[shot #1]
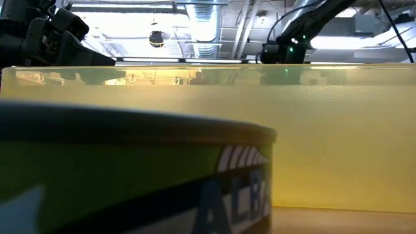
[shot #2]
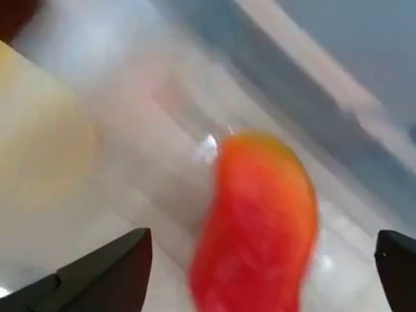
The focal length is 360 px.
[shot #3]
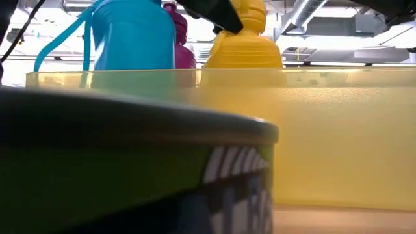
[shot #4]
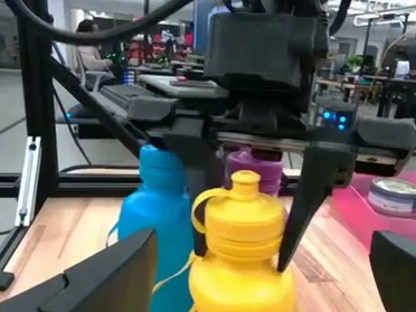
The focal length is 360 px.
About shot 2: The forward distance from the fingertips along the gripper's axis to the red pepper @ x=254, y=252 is 0.069 m.
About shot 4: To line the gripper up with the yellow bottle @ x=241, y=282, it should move 0.004 m left and 0.073 m down.
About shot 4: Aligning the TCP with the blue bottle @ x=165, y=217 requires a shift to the left.
